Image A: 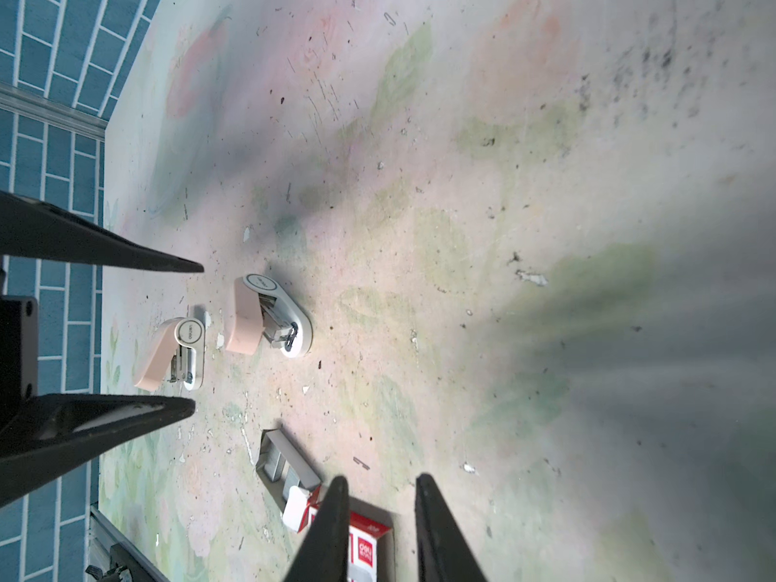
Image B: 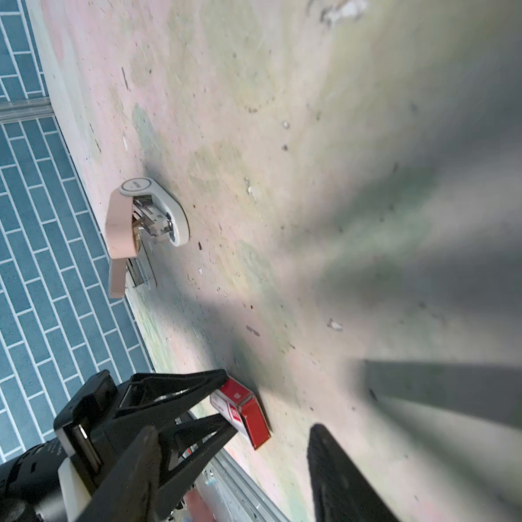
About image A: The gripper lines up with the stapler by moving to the left.
